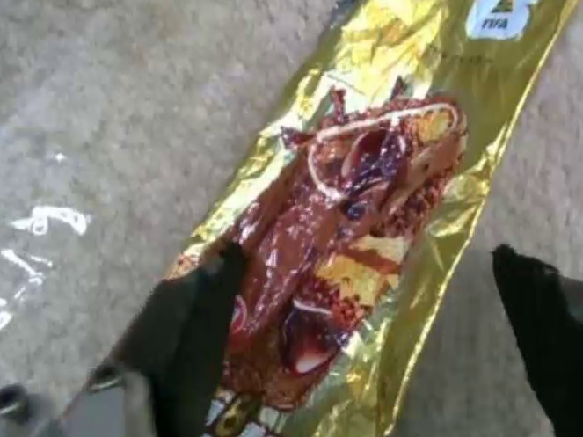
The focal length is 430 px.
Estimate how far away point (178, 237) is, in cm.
13.8
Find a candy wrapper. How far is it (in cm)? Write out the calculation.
Location: (353, 200)
Edges: (228, 188), (447, 284)
Span in the image = √((447 - 228)² + (284 - 188)²) = 239 px
Real span ≈ 7.2 cm
Distance from the camera = focal length · real span / span in the image = 430 · 7.2 / 239 = 13.0 cm
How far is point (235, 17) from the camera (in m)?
0.155
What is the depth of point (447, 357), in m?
0.129
